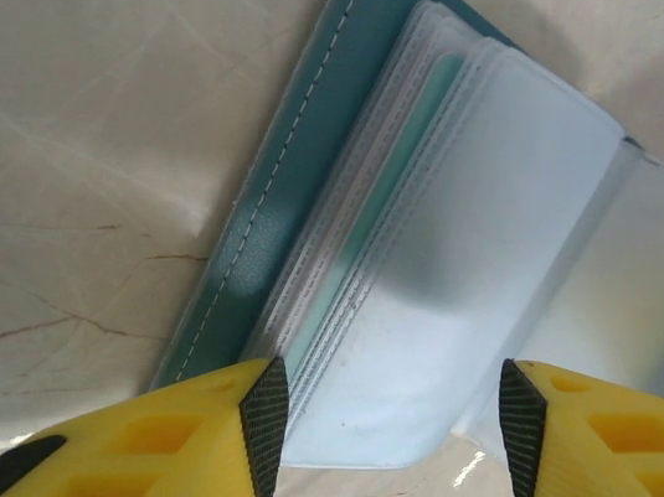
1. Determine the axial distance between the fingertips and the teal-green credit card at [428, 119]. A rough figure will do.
2 centimetres
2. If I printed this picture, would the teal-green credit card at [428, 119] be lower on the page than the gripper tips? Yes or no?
no
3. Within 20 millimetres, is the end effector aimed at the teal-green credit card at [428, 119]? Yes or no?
no
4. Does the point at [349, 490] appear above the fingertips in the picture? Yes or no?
no
